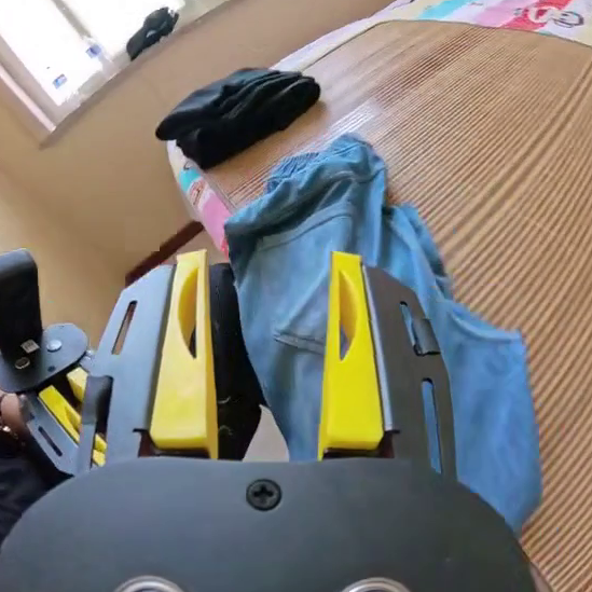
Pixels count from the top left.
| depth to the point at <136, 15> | 88.1 centimeters |
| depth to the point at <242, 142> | 56.7 centimeters |
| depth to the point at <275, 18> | 102.8 centimeters |
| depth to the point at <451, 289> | 26.9 centimeters |
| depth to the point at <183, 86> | 108.4 centimeters |
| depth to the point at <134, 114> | 107.2 centimeters |
